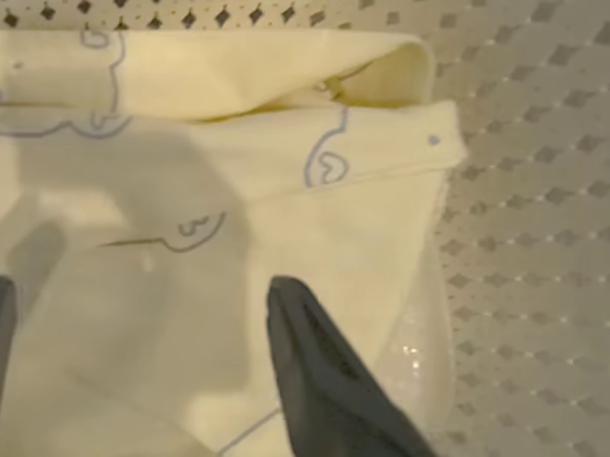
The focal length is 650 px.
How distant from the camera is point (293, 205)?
0.707 feet

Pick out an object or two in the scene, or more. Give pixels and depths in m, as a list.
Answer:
- pale yellow clothes [123,138]: 0.199 m

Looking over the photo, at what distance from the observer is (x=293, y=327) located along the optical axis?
0.094 m

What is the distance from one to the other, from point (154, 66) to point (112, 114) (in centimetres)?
2.1

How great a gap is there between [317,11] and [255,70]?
0.027 m

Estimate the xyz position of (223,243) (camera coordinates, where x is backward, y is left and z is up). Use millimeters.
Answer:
(-211, 26, -5)

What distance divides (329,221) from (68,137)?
0.292ft

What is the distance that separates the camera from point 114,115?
0.201m

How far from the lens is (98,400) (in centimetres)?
19.8

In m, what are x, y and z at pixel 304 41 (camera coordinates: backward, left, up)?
(-0.213, 0.000, 0.060)

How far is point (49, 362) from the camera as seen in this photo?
0.194m

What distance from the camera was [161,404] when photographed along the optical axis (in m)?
0.201

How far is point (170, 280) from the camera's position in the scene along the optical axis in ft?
0.678

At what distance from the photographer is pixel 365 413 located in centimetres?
8.0

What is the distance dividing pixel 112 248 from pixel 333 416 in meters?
0.137
